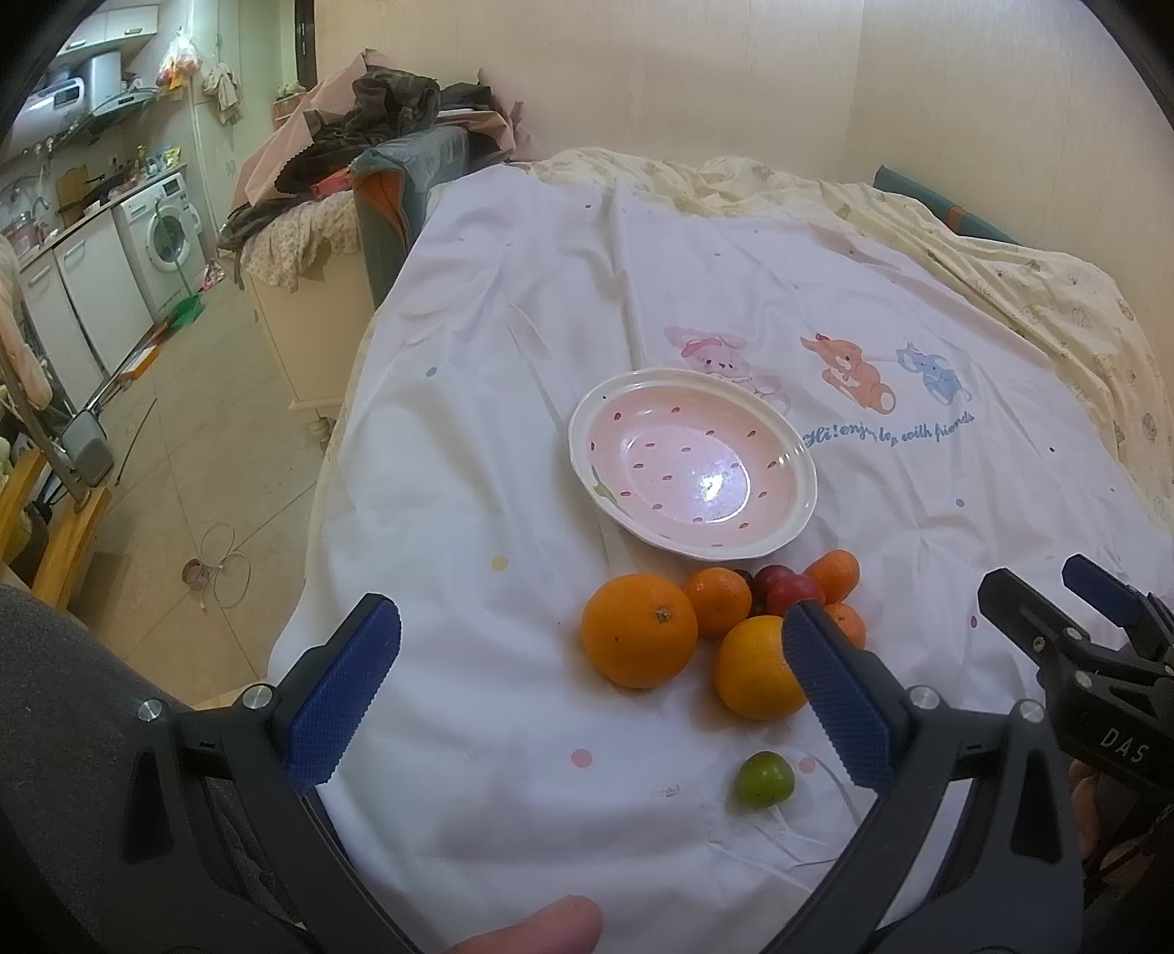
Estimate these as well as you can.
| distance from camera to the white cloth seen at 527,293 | 49.9 cm |
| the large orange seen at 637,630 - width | 6.0 cm |
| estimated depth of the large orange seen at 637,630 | 21.5 cm |
